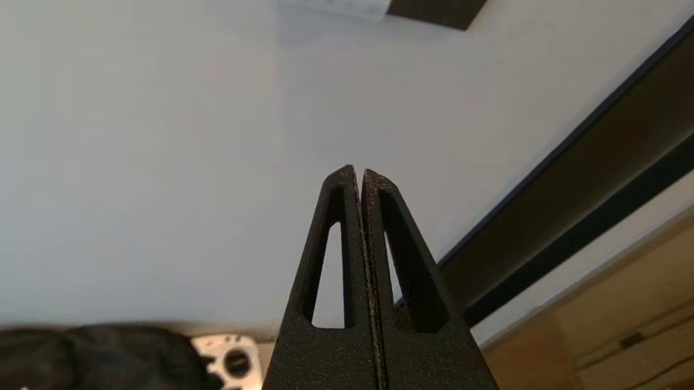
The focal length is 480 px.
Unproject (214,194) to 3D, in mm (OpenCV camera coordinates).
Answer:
(-147, -1, 528)

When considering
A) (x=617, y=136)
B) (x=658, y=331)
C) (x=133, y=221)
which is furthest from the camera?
(x=658, y=331)

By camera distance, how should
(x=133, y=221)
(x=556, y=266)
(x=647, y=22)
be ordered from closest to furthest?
(x=647, y=22) < (x=133, y=221) < (x=556, y=266)

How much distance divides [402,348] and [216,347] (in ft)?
2.682

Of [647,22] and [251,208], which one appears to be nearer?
[647,22]

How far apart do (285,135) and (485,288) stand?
2.452 ft

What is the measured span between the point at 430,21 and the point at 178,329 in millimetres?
657

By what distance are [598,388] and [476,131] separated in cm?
176.5

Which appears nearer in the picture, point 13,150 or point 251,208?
point 13,150

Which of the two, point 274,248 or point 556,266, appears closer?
point 274,248

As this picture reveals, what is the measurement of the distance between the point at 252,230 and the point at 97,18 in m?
0.329

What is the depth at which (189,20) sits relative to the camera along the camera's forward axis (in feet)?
1.149

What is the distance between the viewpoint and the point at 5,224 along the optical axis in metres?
0.482

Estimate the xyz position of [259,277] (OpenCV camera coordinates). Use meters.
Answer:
(-0.132, 0.123, 0.714)

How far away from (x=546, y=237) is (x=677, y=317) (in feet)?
3.484

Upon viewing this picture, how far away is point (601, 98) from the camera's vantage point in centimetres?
55.0

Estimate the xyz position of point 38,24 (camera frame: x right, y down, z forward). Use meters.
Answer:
(-0.215, -0.119, 0.323)

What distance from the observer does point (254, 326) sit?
868 millimetres

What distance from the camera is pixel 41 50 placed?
1.111 ft

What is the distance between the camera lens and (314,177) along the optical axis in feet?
1.786

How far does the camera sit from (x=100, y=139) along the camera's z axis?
1.387 ft

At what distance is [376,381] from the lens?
7.9cm

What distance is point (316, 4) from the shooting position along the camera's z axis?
34.9 centimetres
